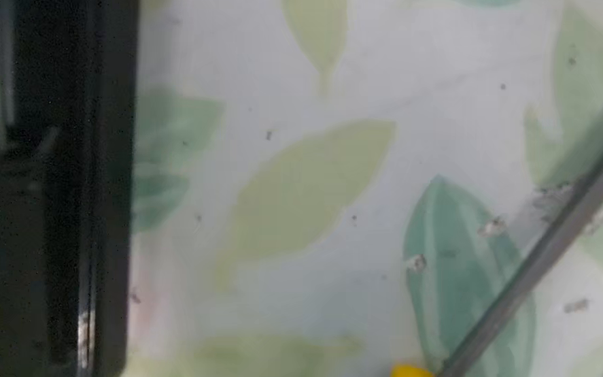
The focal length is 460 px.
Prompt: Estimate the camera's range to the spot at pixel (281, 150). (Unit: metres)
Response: 0.083

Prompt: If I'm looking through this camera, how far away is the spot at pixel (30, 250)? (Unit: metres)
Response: 0.079

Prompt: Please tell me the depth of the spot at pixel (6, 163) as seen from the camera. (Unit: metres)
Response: 0.074

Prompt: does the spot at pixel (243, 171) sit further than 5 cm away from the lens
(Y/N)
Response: Y

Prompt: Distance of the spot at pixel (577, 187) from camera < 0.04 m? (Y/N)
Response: N

